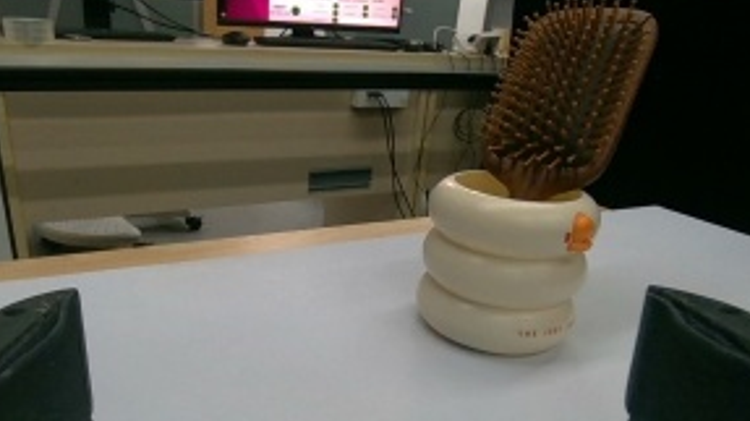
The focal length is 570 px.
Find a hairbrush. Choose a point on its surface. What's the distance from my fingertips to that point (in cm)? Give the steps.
Where the fingertips would meet: at (344, 312), depth ≈ 11.4 cm
Hairbrush: at (581, 48), depth ≈ 35.0 cm
Forward = object depth − fingertip depth = 35.0 − 11.4 = 23.6 cm
Right of the fingertips ≈ 16.8 cm
Down from the fingertips ≈ -14.8 cm
Straight-line distance = √(forward² + right² + down²) = √(23.6² + 16.8² + (-14.8)²) = 32.5 cm
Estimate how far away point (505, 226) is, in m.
0.322
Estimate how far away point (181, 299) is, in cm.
40.9
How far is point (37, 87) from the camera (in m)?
1.002
